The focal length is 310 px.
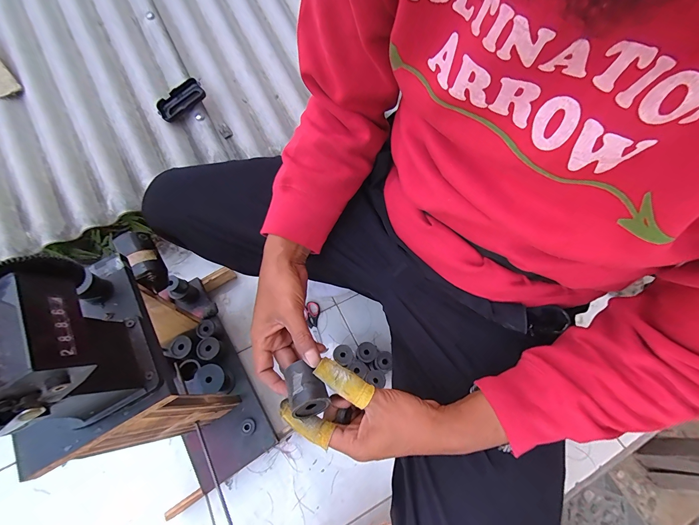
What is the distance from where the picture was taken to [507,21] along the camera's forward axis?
185mm

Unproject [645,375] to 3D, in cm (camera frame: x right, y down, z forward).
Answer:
(27.1, 10.3, 28.2)

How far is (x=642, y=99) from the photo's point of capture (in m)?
0.165

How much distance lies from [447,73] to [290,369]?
32.3 centimetres

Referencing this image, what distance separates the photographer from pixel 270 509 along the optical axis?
0.604 m

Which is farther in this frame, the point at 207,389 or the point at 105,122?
the point at 105,122

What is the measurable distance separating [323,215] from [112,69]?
71.4 cm

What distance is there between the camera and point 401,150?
14.25 inches

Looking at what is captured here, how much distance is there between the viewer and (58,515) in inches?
23.17

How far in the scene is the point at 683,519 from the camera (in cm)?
74.2

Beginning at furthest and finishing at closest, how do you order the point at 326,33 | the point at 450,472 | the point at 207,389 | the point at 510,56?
the point at 207,389 → the point at 450,472 → the point at 326,33 → the point at 510,56

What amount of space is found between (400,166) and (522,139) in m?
0.151

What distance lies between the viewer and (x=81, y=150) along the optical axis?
0.655 meters

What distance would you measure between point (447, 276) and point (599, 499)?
0.839 meters

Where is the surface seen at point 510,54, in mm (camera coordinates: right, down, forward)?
(102, -131, 195)

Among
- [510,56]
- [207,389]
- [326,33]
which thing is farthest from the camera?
[207,389]

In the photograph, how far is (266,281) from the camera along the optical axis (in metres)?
0.386

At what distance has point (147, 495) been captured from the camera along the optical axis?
60.3 cm

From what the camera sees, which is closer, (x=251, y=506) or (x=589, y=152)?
(x=589, y=152)

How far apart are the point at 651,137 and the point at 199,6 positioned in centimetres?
104.0

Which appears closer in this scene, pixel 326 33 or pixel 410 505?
pixel 326 33

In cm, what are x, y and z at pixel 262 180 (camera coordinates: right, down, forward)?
(-14.4, -13.7, 51.3)

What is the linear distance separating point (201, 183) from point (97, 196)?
35.7cm
